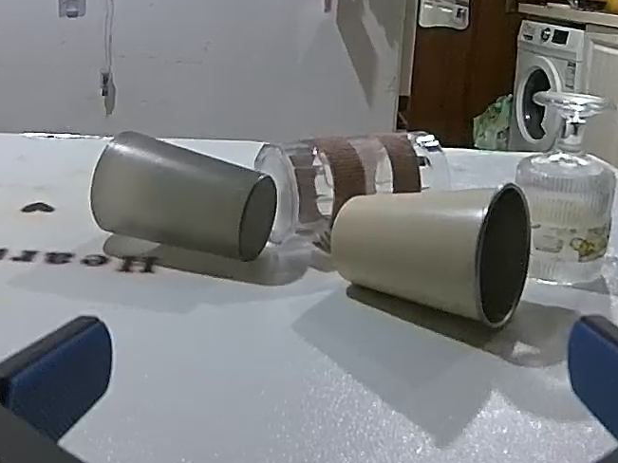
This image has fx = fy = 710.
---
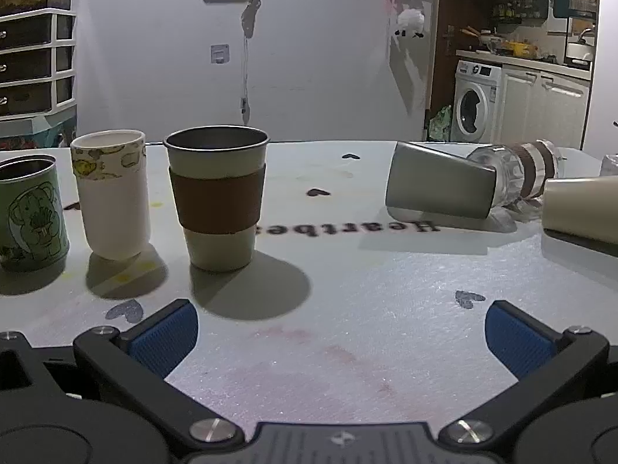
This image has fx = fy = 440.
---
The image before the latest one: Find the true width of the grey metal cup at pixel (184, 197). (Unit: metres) about 0.07 m
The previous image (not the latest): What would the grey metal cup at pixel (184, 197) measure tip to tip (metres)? about 0.13 m
